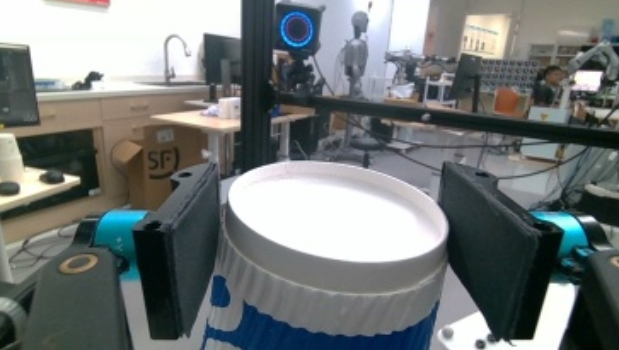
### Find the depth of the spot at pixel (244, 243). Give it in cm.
Around 8.0 centimetres.

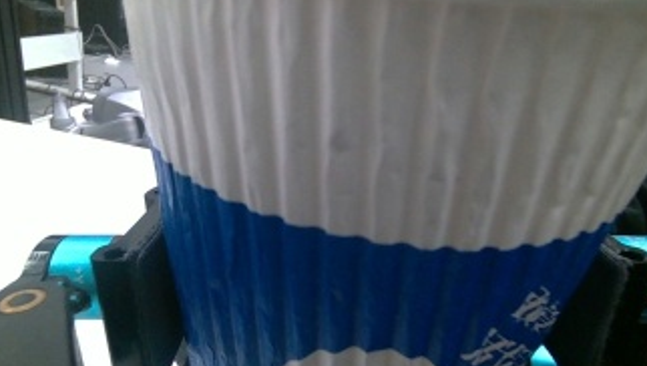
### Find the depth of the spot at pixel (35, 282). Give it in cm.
Around 6.6 centimetres.

